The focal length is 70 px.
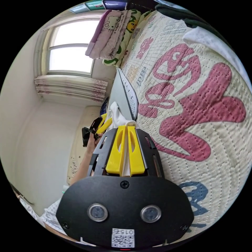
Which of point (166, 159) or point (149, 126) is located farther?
point (149, 126)

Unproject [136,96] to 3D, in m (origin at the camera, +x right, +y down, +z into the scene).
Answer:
(0.042, -0.114, 0.254)

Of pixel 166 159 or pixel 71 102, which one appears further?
pixel 71 102

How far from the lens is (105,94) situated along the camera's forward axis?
6.313 ft

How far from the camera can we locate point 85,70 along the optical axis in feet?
4.96

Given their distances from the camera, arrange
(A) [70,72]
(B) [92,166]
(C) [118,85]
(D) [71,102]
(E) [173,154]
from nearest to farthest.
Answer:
(B) [92,166], (E) [173,154], (C) [118,85], (A) [70,72], (D) [71,102]

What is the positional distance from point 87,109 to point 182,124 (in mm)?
2521

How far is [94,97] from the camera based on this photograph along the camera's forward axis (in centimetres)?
188.8

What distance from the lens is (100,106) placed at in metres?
2.26

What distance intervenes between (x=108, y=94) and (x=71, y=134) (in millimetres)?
1471

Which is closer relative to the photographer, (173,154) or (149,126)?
(173,154)

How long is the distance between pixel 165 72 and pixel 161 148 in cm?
16.9

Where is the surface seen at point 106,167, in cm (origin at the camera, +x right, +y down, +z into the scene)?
(-1.8, 3.7, 6.1)

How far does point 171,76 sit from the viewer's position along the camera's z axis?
112 millimetres

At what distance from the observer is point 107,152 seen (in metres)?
0.08

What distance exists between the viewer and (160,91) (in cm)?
14.8

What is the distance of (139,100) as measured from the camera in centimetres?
22.9

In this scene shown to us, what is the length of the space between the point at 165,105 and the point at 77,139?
1931 millimetres

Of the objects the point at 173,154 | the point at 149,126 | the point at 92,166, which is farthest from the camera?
the point at 149,126

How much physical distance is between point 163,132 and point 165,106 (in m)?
0.05

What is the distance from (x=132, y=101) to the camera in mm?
267

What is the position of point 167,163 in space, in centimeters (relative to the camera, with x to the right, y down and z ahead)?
(7.5, 6.6, 11.2)

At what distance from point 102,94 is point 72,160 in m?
1.79
